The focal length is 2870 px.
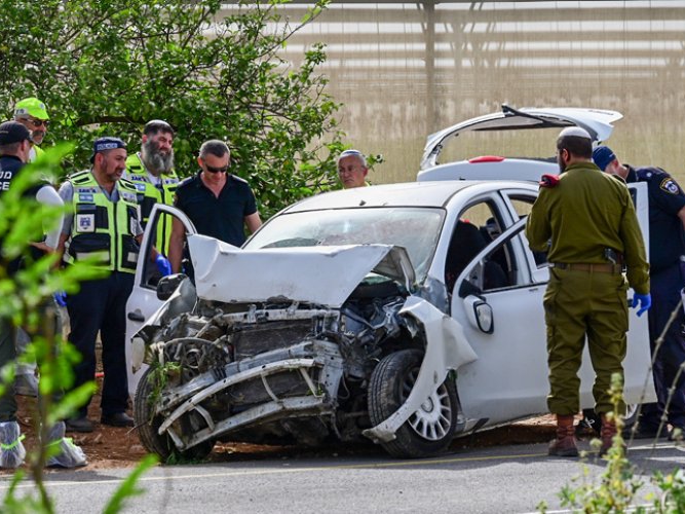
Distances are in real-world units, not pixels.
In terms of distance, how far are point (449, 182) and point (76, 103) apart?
237 inches

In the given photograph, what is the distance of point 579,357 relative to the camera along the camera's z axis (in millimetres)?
15660

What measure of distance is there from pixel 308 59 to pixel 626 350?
964cm

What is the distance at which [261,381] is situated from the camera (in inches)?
609

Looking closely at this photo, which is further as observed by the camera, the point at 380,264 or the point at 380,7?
the point at 380,7

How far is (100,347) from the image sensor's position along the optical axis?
86.5 ft

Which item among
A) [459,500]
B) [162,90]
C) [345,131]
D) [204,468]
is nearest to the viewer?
[459,500]

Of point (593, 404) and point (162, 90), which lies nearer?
point (593, 404)

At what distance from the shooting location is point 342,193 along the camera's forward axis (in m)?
18.6

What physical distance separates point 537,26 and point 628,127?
189 cm

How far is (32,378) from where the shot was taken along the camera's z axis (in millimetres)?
14301

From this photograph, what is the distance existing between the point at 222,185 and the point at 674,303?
12.3ft

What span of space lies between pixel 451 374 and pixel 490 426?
34.4 inches

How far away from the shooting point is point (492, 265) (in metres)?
17.4

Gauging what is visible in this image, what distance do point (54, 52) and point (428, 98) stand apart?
12.1 meters

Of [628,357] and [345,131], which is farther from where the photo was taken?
[345,131]

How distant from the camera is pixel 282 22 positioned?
1251 inches

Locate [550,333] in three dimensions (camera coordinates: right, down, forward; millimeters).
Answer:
(1143, 419, 15745)

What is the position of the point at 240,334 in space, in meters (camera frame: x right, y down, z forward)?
(-0.56, 0.43, 15.88)

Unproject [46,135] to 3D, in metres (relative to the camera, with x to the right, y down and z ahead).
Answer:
(-2.36, -0.97, 22.90)

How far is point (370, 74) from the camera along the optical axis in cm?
3525

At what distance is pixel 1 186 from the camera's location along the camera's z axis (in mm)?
15230

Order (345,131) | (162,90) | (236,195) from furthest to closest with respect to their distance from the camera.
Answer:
(345,131)
(162,90)
(236,195)
